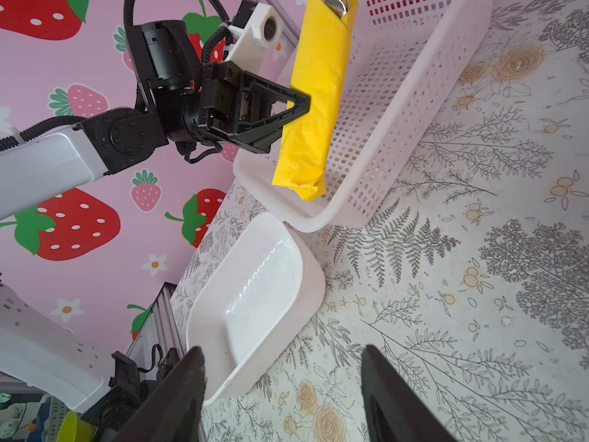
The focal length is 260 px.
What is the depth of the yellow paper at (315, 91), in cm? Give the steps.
Actual size ≈ 5.0 cm
Opposite edges: (293, 87), (341, 96)
Size in pixels = √((341 - 293)² + (96 - 87)²) = 49 px
Depth = focal length · actual size / size in pixels = 260 · 5.0 / 49 = 26.5 cm
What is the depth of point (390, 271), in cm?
28.9
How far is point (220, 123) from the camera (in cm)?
27.6
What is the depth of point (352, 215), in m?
0.29
